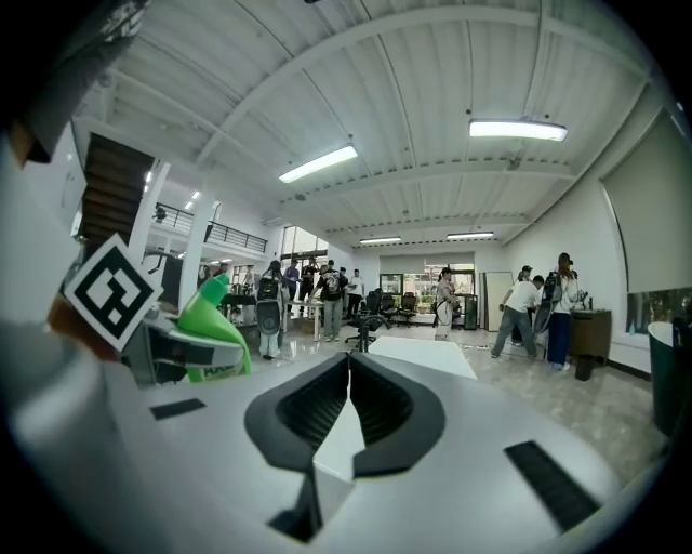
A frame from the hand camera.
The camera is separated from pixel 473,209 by 2.92 meters.
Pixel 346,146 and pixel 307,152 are 0.78 meters apart.
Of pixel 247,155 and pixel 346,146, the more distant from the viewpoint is pixel 247,155.
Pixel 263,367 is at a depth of 1.91 meters.
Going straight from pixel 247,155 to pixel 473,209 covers 4.46 meters.
